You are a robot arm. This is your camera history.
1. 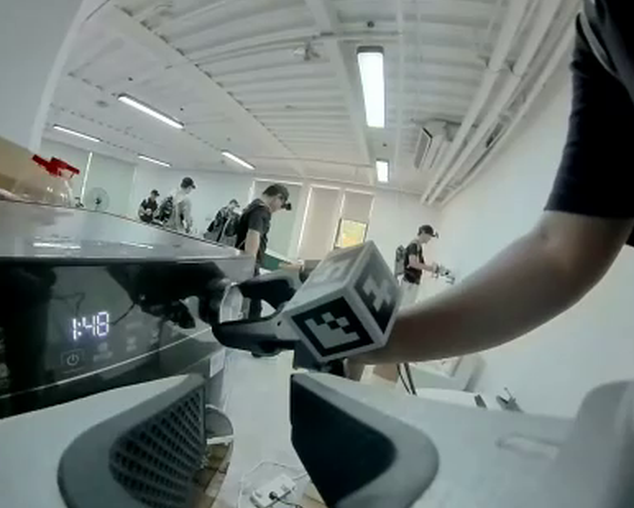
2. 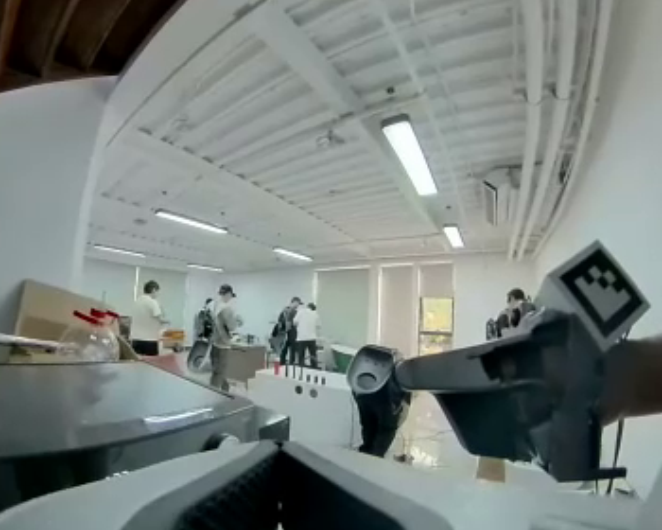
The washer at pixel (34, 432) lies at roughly 19.9 centimeters from the camera.
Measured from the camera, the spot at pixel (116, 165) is 264.3 centimeters away.
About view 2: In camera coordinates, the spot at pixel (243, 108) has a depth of 211.1 centimeters.
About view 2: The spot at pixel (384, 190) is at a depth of 347.0 centimeters.
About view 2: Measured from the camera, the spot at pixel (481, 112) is 208.8 centimeters away.
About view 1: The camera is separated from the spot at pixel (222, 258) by 30.1 centimeters.
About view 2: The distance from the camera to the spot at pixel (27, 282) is 97.9 centimeters.
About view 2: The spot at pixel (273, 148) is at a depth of 264.3 centimeters.
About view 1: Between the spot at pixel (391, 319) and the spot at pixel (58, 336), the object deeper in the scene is the spot at pixel (391, 319).
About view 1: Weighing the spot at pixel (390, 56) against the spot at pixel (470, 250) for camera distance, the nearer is the spot at pixel (390, 56).
